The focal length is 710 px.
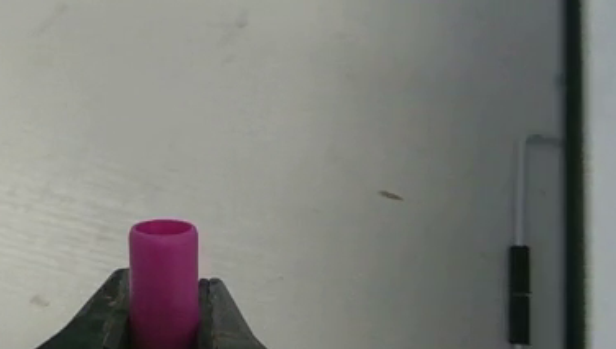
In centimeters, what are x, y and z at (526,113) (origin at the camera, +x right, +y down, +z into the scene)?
(12.3, -3.4, 43.5)

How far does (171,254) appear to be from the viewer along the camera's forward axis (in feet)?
0.352

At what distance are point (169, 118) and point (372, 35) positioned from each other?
127 millimetres

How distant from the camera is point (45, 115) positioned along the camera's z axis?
0.353 m

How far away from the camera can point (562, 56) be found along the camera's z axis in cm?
22.0

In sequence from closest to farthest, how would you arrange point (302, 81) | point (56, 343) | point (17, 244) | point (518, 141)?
point (56, 343)
point (17, 244)
point (302, 81)
point (518, 141)

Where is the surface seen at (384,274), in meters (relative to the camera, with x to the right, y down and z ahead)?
(0.039, 0.054, 0.389)

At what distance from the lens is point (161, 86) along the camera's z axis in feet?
1.230

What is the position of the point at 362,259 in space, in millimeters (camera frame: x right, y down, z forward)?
(28, 46, 387)

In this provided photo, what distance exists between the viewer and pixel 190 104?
1.239 feet

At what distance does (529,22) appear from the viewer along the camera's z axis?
44.9 centimetres

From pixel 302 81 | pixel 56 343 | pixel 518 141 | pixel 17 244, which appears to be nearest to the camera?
pixel 56 343

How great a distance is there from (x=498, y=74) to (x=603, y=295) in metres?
0.244

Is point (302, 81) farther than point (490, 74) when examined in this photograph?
No

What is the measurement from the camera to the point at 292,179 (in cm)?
38.5

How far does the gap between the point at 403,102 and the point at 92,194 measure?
0.593 feet

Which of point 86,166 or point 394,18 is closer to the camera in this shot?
point 86,166

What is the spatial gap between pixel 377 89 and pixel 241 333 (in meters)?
0.317

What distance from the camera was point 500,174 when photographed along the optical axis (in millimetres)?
422

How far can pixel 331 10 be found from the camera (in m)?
0.413

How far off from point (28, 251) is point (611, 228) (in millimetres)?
256

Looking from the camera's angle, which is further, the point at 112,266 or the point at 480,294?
the point at 480,294

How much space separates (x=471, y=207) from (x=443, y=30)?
10.4cm
